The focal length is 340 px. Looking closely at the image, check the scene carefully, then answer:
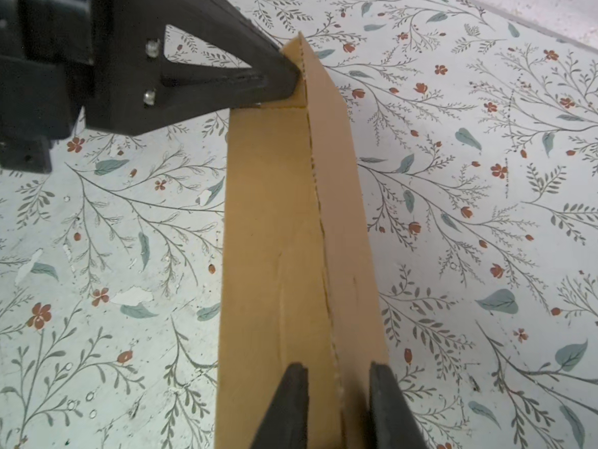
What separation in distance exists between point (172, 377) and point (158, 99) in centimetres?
21.0

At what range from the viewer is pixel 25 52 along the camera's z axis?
4.27 inches

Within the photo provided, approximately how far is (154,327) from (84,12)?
0.246m

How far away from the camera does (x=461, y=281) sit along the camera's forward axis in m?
0.290

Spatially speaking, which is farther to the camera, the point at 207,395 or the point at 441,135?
the point at 441,135

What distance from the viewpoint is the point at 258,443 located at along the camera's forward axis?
2.84 inches

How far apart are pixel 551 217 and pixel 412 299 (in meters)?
0.161

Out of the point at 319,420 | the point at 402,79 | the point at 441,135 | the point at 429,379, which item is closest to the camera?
the point at 319,420

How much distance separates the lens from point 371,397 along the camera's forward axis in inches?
3.48

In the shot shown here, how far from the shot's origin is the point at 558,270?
0.284 m

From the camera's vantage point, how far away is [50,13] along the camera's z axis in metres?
0.103

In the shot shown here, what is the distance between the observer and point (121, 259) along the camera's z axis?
1.073 ft

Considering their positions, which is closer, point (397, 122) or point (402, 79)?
point (397, 122)

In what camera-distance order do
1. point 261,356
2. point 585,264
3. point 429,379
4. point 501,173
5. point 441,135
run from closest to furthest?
point 261,356 < point 429,379 < point 585,264 < point 501,173 < point 441,135

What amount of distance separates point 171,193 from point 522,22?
0.509m

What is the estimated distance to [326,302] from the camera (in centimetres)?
11.6

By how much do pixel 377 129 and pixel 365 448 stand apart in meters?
0.314

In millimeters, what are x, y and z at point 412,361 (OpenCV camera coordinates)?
(90, 99, 270)

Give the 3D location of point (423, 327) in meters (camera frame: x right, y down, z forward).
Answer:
(0.103, 0.078, 0.279)

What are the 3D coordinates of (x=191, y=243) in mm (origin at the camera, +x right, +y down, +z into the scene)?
(-94, 15, 326)

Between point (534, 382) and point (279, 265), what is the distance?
246 millimetres

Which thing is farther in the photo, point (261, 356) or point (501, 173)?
point (501, 173)

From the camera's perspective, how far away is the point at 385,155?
0.348 m
